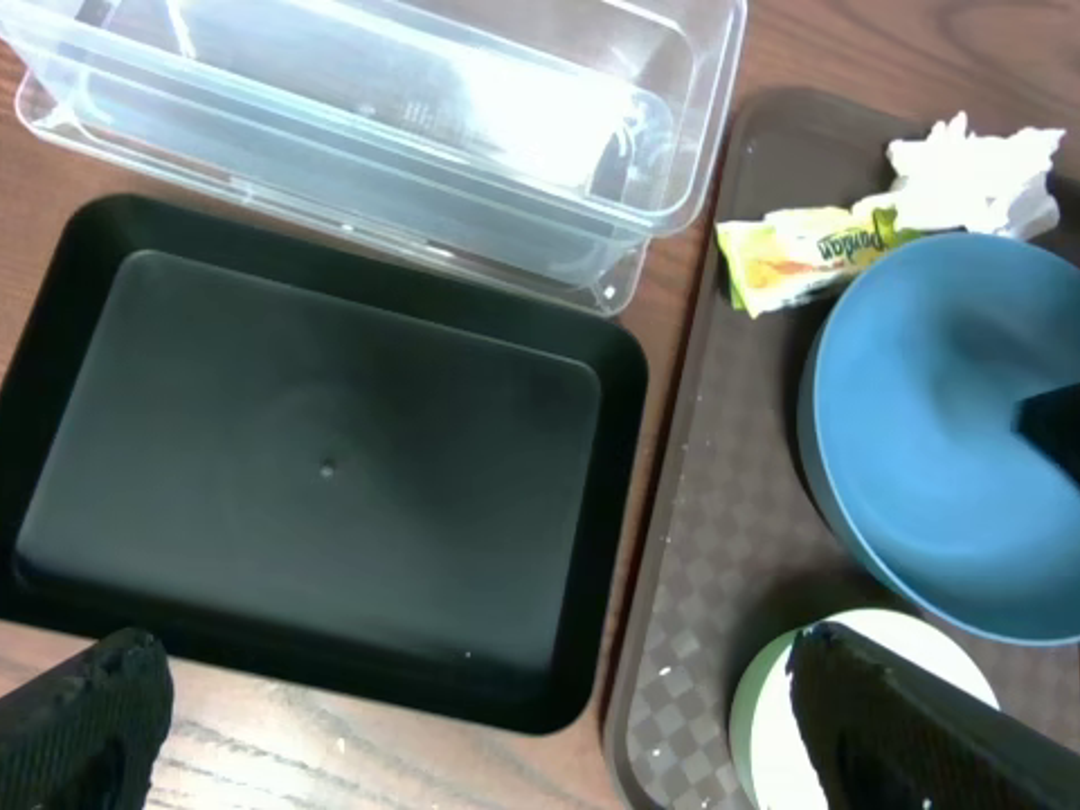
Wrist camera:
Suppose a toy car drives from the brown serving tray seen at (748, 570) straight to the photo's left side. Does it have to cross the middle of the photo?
yes
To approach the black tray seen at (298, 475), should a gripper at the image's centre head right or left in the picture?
left
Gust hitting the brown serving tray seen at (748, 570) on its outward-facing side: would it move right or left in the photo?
left
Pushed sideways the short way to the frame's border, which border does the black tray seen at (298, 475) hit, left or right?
left
